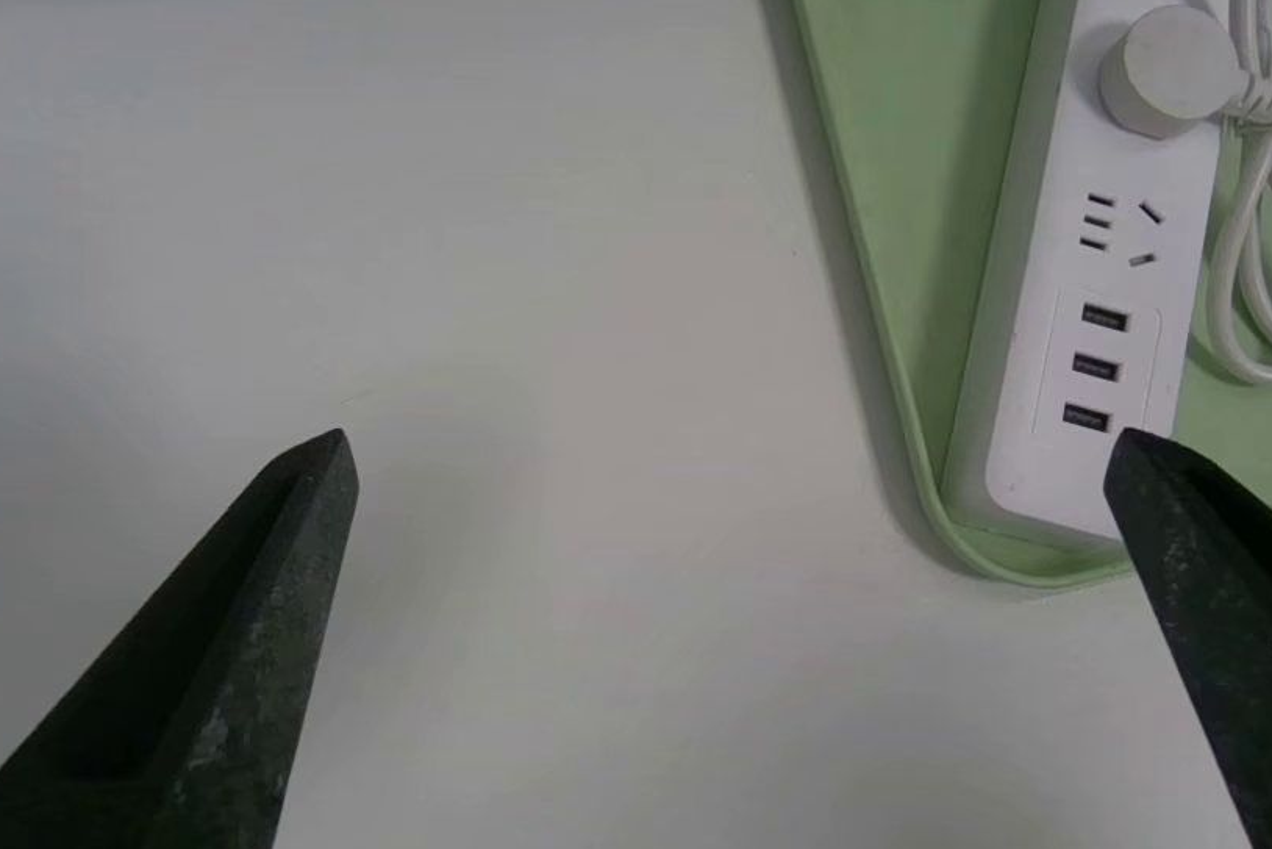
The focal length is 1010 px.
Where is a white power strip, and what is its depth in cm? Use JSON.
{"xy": [1100, 224], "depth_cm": 27.2}
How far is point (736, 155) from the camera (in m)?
0.30
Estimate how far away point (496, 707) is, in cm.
27.5
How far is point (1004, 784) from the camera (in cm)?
28.4
